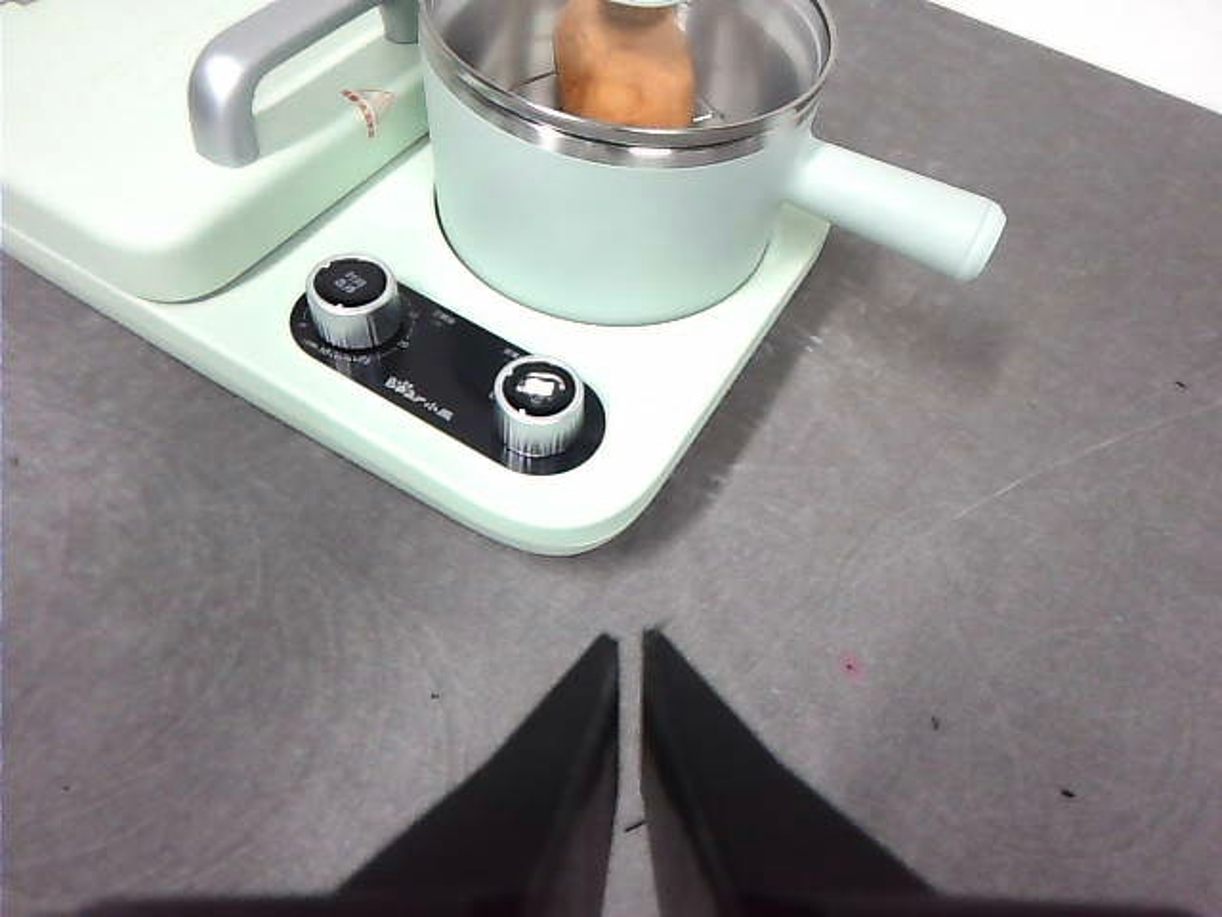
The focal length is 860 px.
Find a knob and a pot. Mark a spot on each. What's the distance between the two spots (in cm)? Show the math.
Knob: at (350, 291), depth ~ 32.7 cm
Pot: at (604, 224), depth ~ 31.5 cm
Difference across the image ~ 9.9 cm
Depth difference = 32.7 - 31.5 = 1.2 cm
Distance = sqrt(difference across the image**2 + depth difference**2) = sqrt(9.9**2 + 1.2**2) = 10.0 cm
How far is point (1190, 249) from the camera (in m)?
0.524
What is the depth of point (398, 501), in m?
0.365
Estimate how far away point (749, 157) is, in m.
0.307
